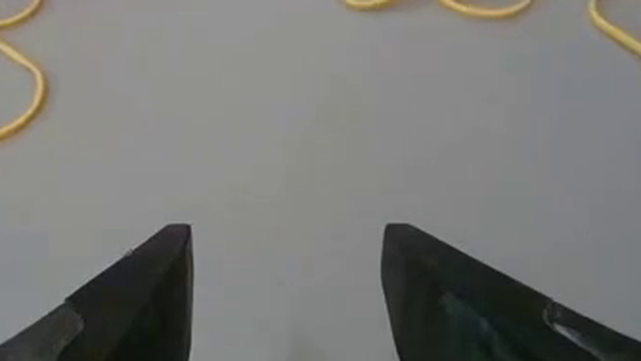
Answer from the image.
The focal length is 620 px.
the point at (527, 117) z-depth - 22.3 cm
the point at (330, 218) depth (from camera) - 20.6 cm
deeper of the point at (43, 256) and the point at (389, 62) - the point at (389, 62)
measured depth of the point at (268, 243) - 20.2 cm
